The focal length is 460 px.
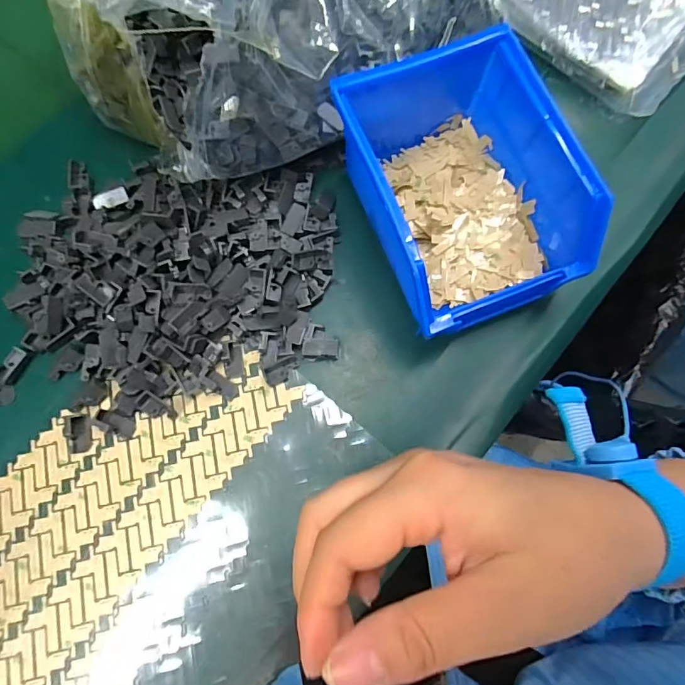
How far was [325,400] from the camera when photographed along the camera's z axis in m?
0.28

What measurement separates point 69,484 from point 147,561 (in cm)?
6.2

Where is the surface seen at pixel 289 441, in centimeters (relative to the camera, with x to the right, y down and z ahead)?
(-3.1, 5.8, 27.0)

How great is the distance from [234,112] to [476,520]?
10.05 inches

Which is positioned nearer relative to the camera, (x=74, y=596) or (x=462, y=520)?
(x=462, y=520)

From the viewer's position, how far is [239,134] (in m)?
0.28

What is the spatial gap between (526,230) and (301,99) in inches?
6.21

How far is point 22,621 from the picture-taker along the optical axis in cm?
24.5

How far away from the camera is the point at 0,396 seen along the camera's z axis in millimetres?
269

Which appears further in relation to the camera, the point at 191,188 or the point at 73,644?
the point at 191,188

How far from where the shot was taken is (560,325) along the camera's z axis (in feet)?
0.94

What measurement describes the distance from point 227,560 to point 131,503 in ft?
0.20

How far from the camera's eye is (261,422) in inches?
10.73

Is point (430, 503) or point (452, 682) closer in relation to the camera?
point (430, 503)

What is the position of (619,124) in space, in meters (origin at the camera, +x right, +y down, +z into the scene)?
(0.196, -0.154, 0.328)

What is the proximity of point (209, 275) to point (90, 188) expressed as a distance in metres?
0.11

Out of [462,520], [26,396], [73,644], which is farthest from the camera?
[26,396]

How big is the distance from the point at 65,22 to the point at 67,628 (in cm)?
33.7

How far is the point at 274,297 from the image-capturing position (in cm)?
28.1

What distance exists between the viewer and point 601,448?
179 mm

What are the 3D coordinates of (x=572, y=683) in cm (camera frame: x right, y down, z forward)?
(10.8, 16.0, 21.9)

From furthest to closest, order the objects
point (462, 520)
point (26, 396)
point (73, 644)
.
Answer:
point (26, 396), point (73, 644), point (462, 520)

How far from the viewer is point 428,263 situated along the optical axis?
0.29 metres
